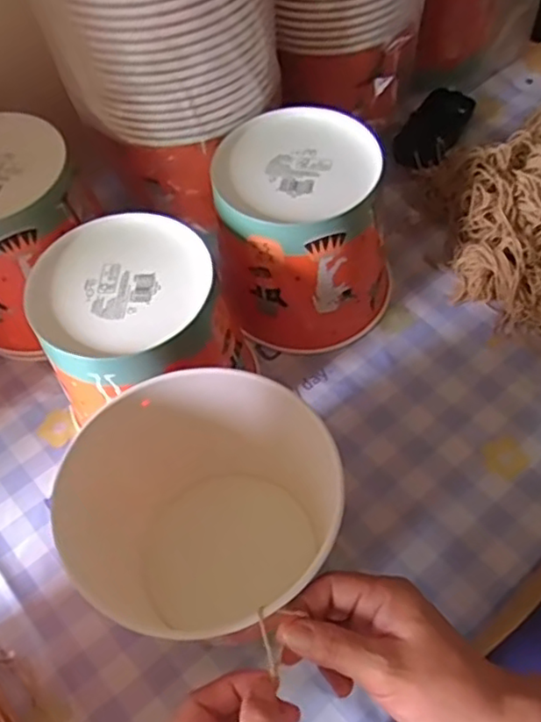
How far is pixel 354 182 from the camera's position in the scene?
0.49 meters

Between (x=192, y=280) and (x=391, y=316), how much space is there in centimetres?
21.2

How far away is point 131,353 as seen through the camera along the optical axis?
1.382 feet

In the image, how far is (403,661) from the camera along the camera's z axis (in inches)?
11.68

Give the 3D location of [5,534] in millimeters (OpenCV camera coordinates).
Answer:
(-209, 139, 494)

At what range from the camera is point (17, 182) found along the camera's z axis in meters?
0.52

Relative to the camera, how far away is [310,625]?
32.1cm

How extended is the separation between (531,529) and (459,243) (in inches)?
10.92

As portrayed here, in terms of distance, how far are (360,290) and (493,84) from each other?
0.40 meters

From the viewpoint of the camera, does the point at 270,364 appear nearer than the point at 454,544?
No

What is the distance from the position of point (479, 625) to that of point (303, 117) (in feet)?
1.37

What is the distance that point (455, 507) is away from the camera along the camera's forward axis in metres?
0.47

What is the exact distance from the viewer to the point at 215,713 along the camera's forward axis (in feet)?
0.98

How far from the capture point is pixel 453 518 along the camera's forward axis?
46.4 cm

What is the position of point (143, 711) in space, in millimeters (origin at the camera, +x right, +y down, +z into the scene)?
(-86, 239, 407)

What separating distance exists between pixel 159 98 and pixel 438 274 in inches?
11.21

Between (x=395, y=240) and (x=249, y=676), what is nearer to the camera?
(x=249, y=676)

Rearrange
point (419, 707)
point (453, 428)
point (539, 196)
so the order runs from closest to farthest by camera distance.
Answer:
point (419, 707) < point (453, 428) < point (539, 196)

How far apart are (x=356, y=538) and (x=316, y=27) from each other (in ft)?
1.38

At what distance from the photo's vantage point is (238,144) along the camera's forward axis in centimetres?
52.8

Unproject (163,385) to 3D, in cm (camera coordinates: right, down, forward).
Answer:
(-6.8, 1.7, 40.5)

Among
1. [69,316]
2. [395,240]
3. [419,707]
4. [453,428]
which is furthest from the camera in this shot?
[395,240]

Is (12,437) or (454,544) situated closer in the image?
(454,544)
